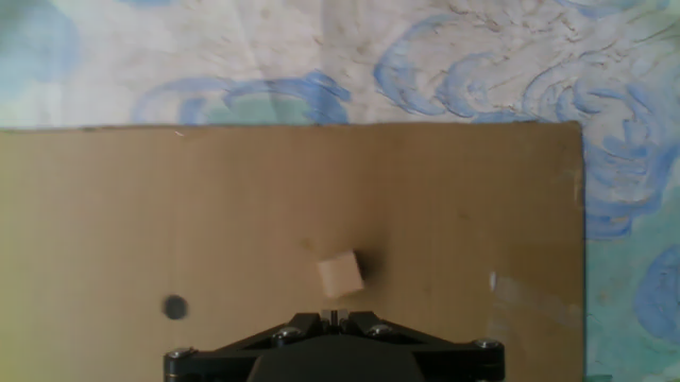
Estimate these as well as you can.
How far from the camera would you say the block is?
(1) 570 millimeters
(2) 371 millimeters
2
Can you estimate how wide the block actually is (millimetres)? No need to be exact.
30 millimeters.
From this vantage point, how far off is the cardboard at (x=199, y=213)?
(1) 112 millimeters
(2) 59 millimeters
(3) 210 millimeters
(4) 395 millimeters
4
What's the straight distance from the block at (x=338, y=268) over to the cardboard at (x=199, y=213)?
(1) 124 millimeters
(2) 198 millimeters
1
